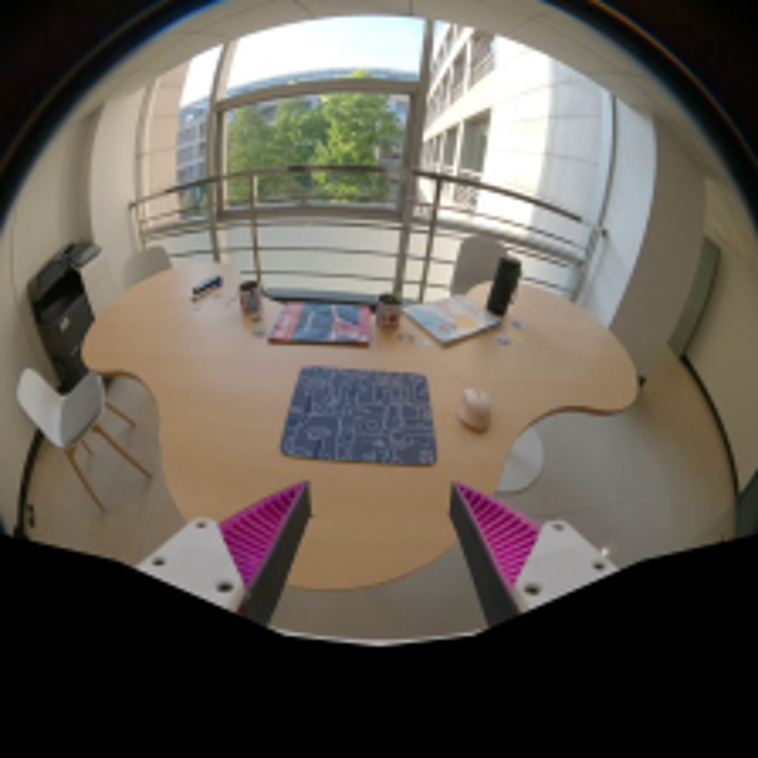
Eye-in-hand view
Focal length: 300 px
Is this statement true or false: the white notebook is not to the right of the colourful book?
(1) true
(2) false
(2)
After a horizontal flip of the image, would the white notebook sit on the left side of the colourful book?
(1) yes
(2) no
(1)
